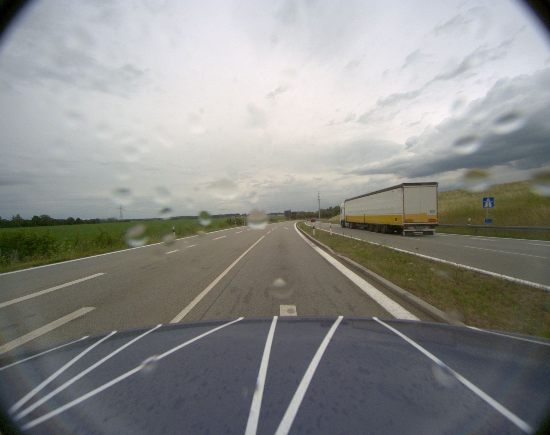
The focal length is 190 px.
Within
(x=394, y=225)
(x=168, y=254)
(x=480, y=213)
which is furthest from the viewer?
(x=480, y=213)

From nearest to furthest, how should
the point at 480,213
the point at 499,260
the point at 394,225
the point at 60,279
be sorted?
the point at 60,279 < the point at 499,260 < the point at 394,225 < the point at 480,213

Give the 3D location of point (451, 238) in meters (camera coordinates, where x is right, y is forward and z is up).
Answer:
(12.61, 13.86, -1.34)

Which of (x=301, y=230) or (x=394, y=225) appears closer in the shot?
(x=394, y=225)

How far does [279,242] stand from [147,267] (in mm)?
7758

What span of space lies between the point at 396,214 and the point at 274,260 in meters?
12.6

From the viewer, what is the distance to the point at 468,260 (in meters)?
6.67

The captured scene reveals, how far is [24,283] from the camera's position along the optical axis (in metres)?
5.59

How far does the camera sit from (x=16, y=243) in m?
9.34

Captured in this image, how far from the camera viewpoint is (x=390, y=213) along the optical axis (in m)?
16.2

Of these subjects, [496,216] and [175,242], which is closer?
[175,242]

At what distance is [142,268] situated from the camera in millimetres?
6712

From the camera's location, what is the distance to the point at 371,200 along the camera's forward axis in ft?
64.4

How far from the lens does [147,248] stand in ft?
39.8

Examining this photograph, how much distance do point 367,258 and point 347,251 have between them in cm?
196

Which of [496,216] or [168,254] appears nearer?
[168,254]

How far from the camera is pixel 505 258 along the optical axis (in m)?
7.02

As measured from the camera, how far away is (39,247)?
10.3m

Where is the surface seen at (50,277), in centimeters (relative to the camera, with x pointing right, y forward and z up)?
(-714, 611, -182)

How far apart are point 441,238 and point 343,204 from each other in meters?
15.9

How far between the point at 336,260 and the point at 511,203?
2955 centimetres

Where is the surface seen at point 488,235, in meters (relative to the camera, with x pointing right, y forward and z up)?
(15.26, 13.85, -1.14)

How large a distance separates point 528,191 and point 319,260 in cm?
3616
